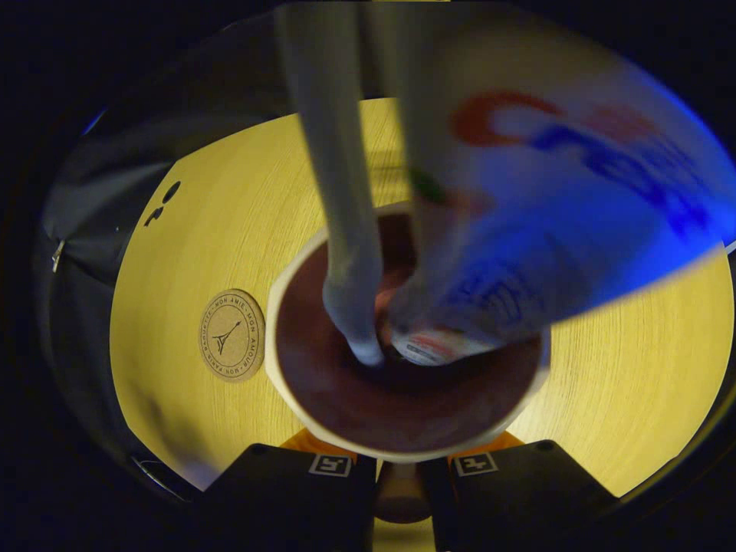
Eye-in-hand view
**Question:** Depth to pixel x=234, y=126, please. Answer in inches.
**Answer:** 12.4

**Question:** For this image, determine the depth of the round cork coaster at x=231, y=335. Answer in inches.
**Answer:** 7.7

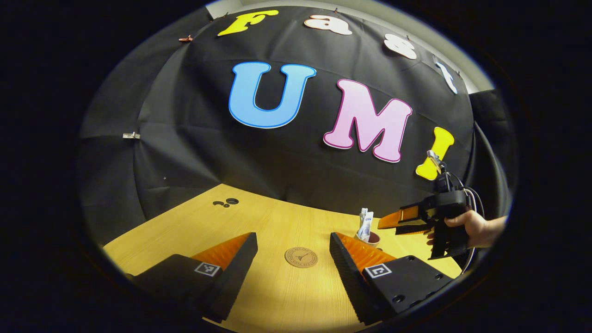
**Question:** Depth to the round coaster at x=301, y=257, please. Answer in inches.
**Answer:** 12.6

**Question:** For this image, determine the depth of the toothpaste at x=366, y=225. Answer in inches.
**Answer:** 13.7

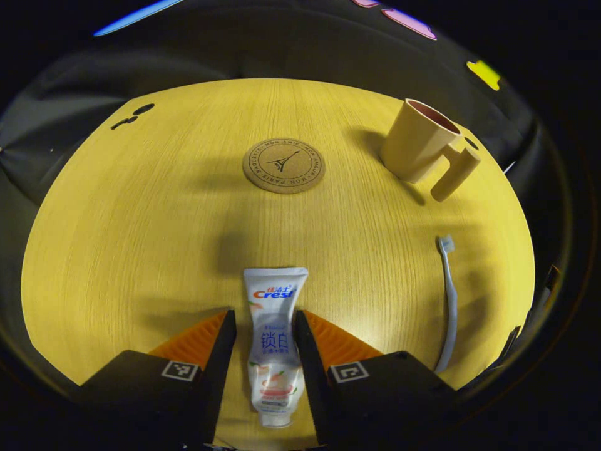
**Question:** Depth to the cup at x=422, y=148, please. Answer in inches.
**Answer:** 6.6

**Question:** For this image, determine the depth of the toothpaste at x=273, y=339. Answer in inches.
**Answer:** 4.4

